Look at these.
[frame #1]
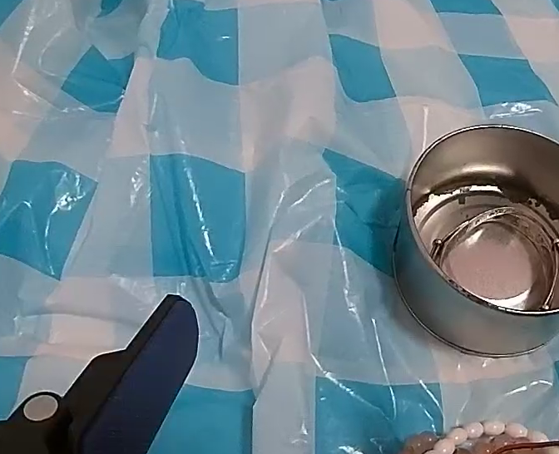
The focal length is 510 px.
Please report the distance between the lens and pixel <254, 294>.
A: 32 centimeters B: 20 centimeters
B
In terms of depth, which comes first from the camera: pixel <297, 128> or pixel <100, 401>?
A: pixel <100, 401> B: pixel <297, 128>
A
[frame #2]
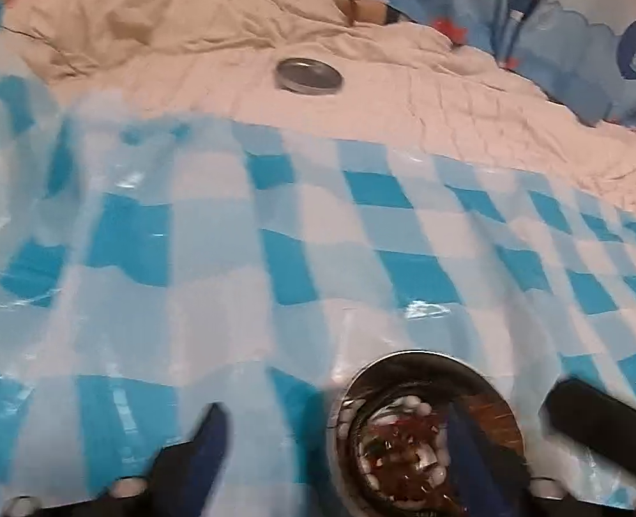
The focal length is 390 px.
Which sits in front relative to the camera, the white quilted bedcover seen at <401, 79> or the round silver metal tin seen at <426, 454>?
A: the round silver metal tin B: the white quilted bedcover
A
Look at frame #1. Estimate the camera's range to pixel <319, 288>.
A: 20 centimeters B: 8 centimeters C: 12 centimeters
A
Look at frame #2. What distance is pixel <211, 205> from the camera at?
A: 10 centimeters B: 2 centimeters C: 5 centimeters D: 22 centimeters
D
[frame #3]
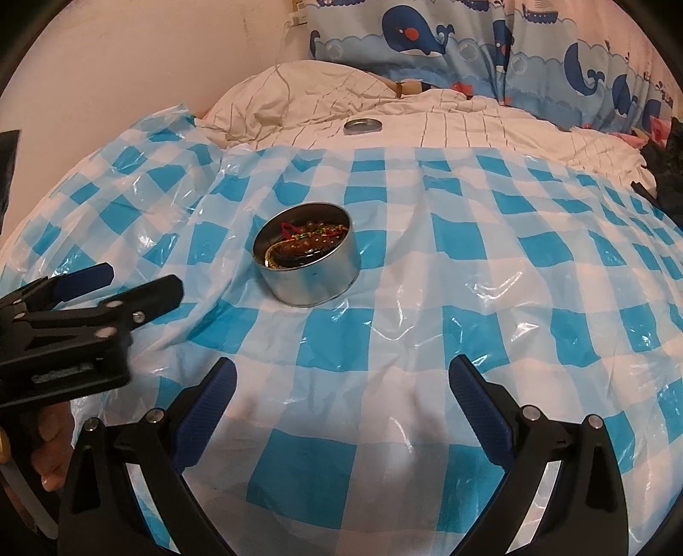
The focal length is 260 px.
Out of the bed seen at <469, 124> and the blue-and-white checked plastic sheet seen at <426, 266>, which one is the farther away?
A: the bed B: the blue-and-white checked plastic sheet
A
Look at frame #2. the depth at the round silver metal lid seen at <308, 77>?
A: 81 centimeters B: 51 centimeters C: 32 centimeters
B
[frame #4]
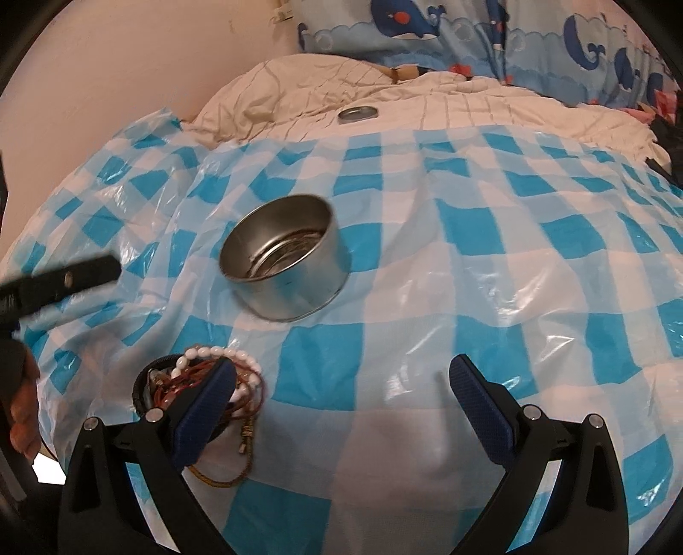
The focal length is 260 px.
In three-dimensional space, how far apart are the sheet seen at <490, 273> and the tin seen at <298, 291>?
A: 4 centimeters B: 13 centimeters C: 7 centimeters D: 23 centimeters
B
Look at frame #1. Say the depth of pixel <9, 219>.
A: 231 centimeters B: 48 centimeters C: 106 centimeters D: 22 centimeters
D
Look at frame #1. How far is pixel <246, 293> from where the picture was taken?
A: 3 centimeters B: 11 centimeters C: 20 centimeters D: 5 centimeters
C
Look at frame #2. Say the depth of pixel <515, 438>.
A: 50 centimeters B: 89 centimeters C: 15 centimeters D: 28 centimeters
C
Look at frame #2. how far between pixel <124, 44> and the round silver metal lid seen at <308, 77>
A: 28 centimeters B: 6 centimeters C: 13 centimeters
A
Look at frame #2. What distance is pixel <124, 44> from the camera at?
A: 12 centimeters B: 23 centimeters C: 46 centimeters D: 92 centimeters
C
